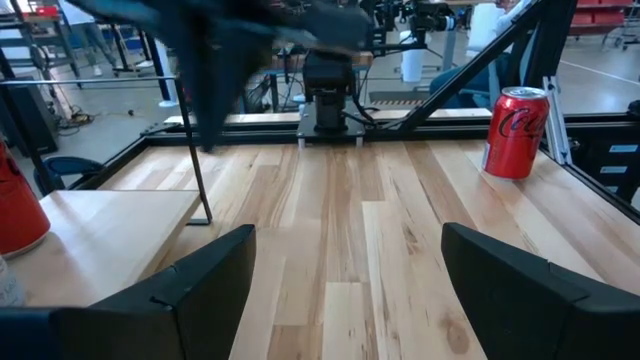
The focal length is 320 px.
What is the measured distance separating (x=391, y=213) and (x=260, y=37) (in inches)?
11.27

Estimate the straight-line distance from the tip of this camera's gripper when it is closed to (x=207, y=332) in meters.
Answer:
0.054

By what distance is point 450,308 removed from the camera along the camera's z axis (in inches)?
11.27

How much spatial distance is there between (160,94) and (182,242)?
14.098 ft

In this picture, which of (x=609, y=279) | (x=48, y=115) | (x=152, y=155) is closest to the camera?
(x=609, y=279)

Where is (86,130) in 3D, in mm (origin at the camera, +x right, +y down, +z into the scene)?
(-2334, -521, 3173)

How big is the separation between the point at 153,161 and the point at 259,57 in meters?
0.459

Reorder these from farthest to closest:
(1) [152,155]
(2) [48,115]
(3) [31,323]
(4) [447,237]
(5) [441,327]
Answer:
(2) [48,115], (1) [152,155], (5) [441,327], (4) [447,237], (3) [31,323]

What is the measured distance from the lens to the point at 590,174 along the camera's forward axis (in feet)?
2.010

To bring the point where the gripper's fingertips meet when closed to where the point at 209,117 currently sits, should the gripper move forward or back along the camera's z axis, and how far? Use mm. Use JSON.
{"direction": "forward", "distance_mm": 93}

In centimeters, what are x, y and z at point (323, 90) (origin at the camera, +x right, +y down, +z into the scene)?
(0.2, -16.5, 57.9)

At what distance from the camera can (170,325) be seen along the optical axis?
57 millimetres

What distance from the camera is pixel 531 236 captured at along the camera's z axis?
1.195 ft

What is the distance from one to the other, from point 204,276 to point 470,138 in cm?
62.6

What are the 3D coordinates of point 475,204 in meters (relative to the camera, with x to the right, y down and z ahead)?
(0.201, 0.028, 0.424)

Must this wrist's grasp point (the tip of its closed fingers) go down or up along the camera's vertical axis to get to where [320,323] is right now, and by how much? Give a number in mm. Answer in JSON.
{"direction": "down", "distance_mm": 102}

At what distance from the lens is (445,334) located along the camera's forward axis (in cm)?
26.4

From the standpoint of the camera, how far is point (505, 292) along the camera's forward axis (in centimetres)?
7.6

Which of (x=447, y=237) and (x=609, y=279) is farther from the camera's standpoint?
(x=609, y=279)

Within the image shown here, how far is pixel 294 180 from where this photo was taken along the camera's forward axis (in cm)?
49.8

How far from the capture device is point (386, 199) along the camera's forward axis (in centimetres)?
44.1

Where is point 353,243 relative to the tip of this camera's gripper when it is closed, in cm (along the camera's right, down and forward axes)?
(2.5, 4.9, 25.8)

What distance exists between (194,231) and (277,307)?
16.5cm

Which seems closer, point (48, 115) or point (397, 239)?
point (397, 239)

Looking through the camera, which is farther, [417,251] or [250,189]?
[250,189]

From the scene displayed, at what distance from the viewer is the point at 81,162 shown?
0.499 m

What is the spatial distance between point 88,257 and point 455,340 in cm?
33.2
